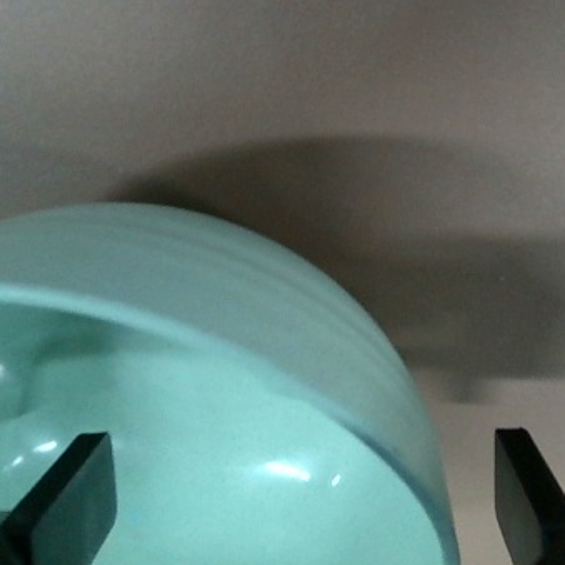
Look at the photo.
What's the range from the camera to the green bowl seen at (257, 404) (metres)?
0.178 meters.
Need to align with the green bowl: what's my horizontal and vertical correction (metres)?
Left 0.014 meters / up 0.002 meters.
